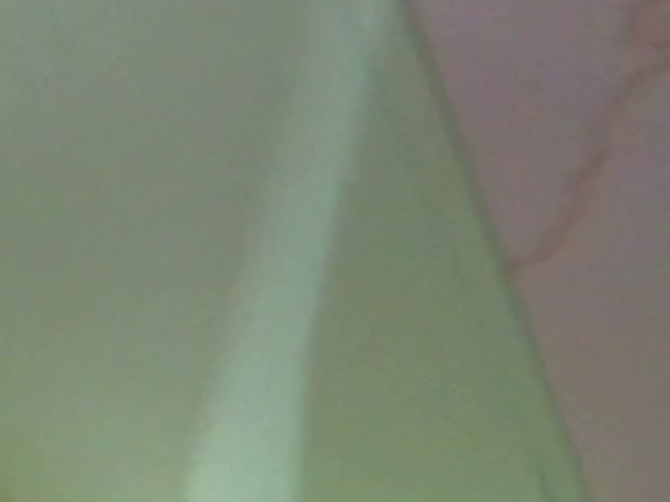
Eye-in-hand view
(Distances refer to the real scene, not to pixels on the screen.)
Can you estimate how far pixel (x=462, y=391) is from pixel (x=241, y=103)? 26 mm
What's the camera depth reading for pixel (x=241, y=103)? 70 mm
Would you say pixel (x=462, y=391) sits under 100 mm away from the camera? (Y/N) Y
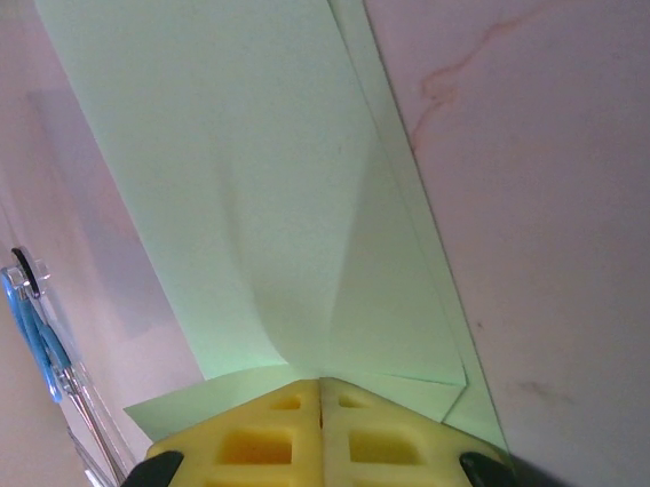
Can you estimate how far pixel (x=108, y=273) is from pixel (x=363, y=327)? 145 mm
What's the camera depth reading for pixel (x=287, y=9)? 64 mm
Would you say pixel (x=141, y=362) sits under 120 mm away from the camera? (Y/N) N
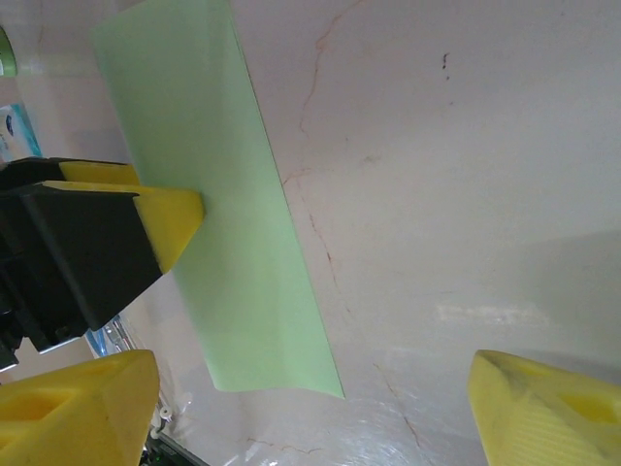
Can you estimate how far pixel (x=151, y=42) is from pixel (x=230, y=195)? 87 mm
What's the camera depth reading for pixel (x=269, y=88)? 143 mm
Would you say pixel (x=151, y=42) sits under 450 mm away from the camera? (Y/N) Y
